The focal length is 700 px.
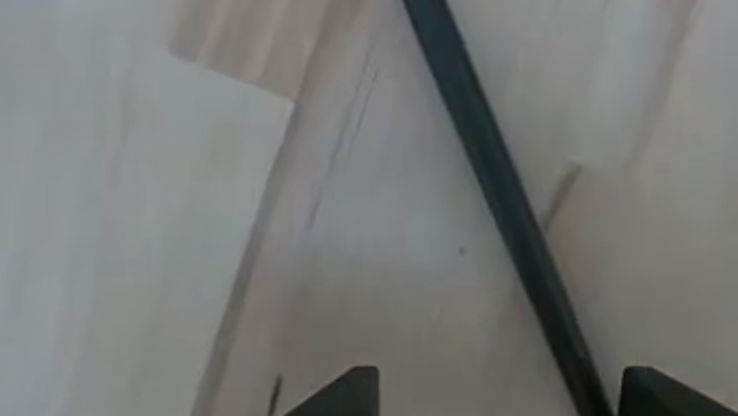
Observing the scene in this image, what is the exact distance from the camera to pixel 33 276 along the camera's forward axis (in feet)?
0.41

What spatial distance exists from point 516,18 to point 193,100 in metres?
0.05

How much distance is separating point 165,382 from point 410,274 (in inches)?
1.79

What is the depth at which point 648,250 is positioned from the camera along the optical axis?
0.339ft

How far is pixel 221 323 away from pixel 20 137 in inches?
1.77

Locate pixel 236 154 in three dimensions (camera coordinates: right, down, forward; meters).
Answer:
(-0.021, -0.008, 0.116)

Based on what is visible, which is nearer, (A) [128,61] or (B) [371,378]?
(B) [371,378]

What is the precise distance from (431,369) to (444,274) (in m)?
0.02

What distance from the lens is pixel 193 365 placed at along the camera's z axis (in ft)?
0.39

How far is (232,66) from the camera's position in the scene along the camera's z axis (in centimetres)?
11.5

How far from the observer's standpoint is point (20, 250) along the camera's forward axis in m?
0.12

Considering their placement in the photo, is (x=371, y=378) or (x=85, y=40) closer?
(x=371, y=378)

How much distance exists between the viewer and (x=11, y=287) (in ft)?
0.41

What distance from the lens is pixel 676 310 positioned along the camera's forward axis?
0.10 m

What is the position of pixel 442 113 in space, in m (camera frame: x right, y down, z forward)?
(0.012, -0.014, 0.109)

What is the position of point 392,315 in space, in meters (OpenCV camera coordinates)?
(0.004, 0.017, 0.112)

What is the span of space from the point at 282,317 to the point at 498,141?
4.5cm

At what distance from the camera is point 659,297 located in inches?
4.06

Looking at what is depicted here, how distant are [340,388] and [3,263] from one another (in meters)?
0.07

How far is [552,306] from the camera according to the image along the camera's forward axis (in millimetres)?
104
